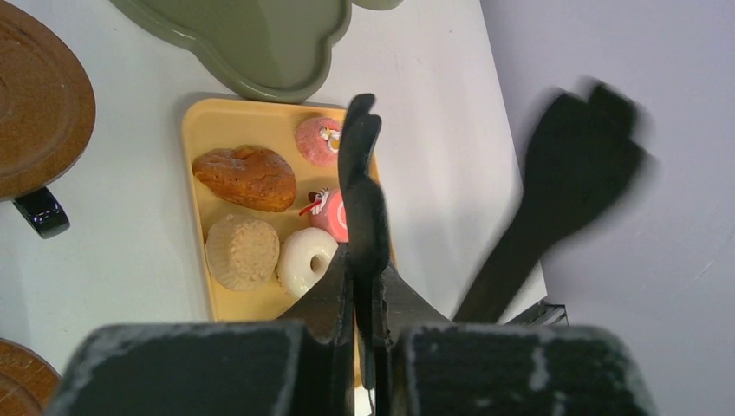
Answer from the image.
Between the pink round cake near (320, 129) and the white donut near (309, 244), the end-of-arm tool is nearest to the white donut.
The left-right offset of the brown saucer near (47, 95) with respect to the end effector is 16.9 cm to the left.
